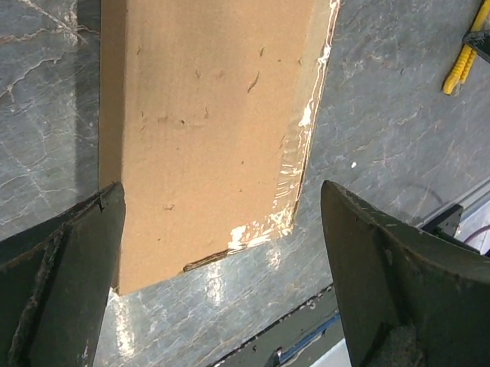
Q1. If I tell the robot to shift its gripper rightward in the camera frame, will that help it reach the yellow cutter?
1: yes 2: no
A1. 1

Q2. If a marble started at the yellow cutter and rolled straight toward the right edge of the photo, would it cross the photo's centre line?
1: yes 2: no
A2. 2

